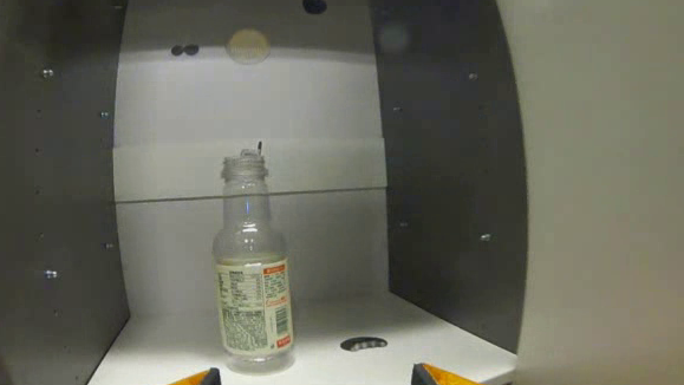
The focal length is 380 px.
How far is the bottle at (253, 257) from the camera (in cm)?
29.0
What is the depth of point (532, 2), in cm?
20.9
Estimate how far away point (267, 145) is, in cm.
44.7
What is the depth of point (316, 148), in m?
0.465
